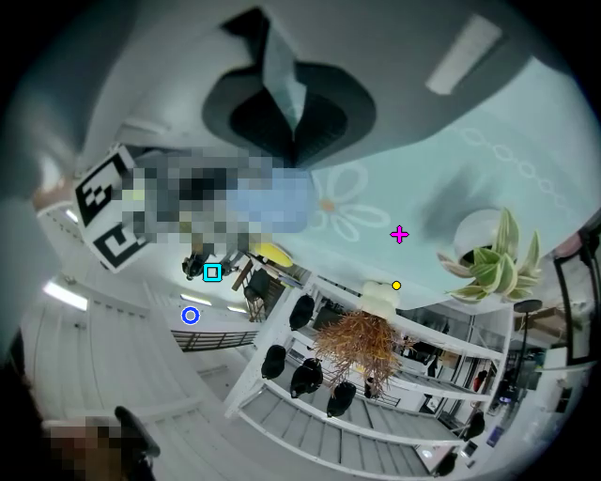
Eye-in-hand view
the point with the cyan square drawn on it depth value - 4.05 meters
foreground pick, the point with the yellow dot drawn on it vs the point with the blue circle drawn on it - the point with the yellow dot drawn on it
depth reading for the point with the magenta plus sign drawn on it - 0.16 meters
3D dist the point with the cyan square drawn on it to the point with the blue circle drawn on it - 1.45 meters
